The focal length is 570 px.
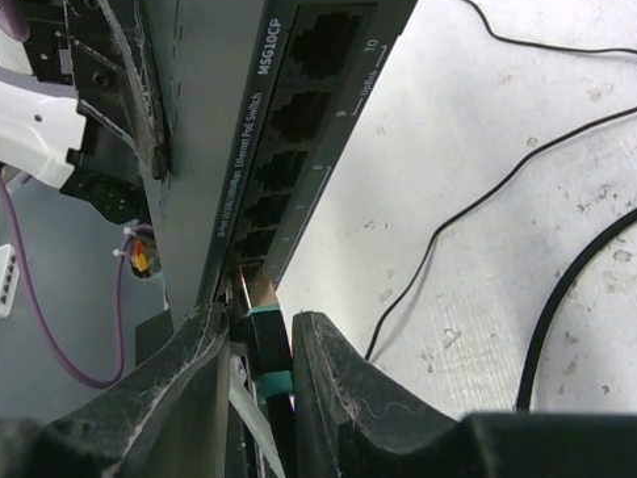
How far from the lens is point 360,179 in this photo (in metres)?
0.474

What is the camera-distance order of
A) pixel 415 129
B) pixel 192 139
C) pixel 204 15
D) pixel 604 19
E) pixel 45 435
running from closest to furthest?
pixel 45 435 → pixel 204 15 → pixel 192 139 → pixel 604 19 → pixel 415 129

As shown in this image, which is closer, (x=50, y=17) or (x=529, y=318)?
(x=50, y=17)

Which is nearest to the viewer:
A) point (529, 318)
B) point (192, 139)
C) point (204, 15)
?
point (204, 15)

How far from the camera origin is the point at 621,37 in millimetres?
385

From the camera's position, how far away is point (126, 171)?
1.561 feet

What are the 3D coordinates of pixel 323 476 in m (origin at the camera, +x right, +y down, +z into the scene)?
(0.001, 0.036, 0.086)

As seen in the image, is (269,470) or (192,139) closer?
(192,139)

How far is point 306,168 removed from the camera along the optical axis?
116 mm

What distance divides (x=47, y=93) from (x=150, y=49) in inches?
13.21

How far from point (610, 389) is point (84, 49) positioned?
30.9cm

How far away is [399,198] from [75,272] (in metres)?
0.452

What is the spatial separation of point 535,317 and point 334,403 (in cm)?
30.0

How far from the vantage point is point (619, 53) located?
382mm

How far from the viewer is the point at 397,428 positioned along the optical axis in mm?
73

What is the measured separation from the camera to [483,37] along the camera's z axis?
44.9 cm

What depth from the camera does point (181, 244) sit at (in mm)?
166

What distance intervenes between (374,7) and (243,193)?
47mm

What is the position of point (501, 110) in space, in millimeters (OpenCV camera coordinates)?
(129, -91, 419)

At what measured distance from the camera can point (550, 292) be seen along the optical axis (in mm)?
355

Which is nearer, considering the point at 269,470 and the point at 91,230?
the point at 269,470

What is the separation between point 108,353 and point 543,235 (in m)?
0.448

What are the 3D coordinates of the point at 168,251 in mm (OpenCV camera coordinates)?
(-51, 4, 189)
